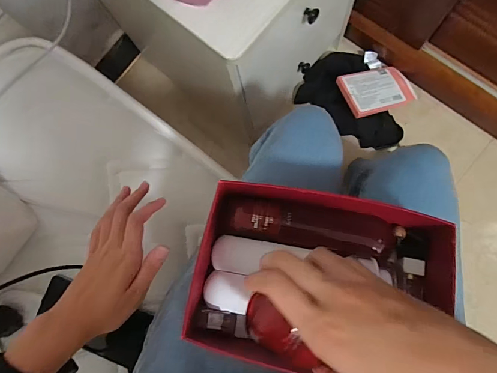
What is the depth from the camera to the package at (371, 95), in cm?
88.7
